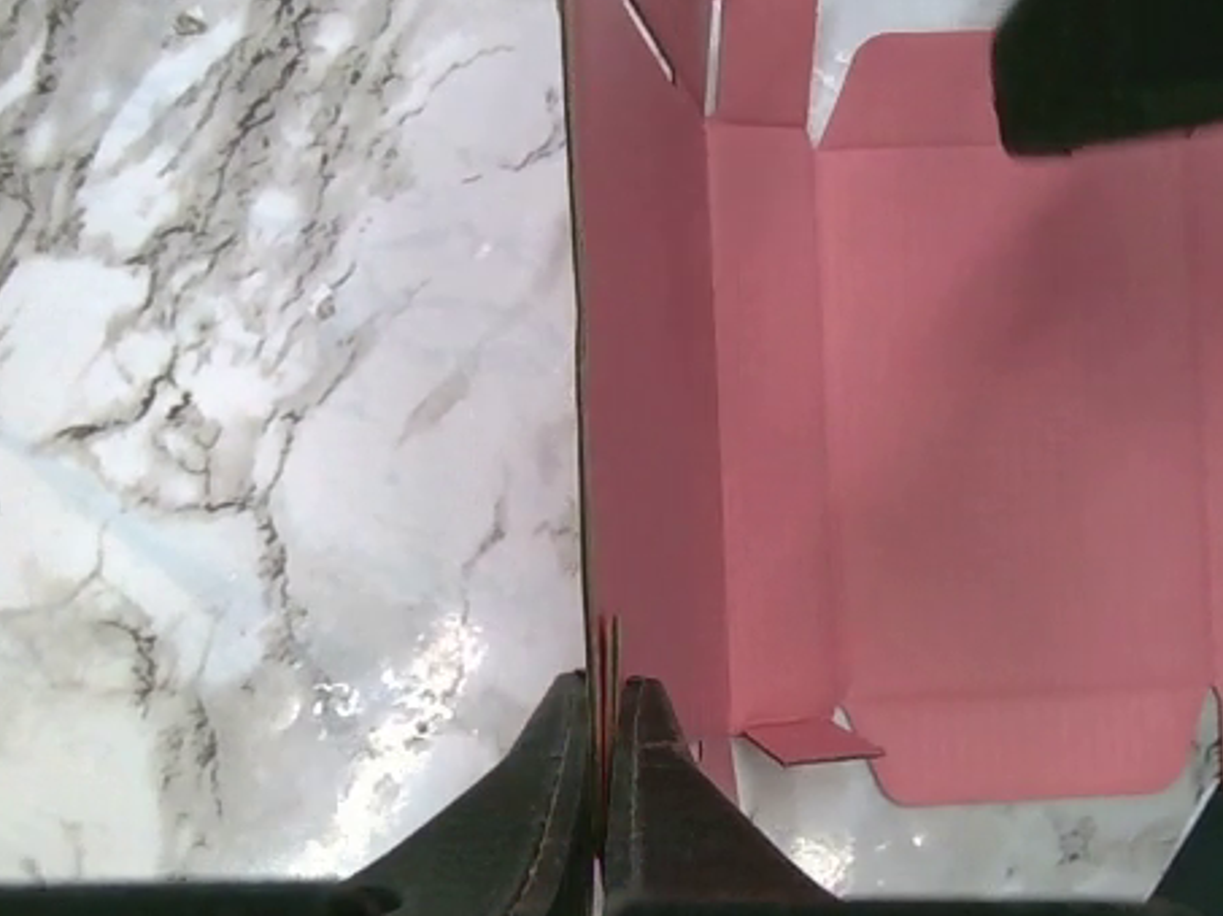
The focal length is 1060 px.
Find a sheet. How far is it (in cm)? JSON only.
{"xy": [1002, 422], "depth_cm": 22.0}
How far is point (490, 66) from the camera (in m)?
0.228
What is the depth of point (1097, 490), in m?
0.220
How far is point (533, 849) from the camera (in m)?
0.085
